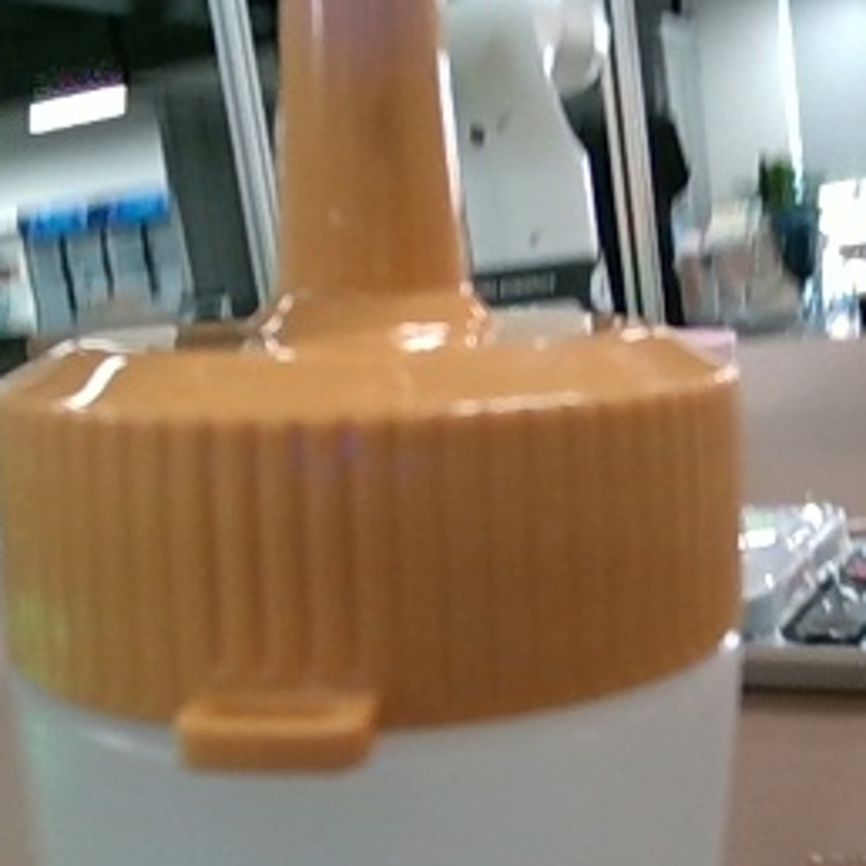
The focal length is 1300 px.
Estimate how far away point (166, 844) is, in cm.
7.8
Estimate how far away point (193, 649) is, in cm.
7.5
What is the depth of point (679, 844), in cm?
8.8
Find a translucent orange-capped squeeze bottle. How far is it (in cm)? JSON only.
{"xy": [377, 582], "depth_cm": 7.3}
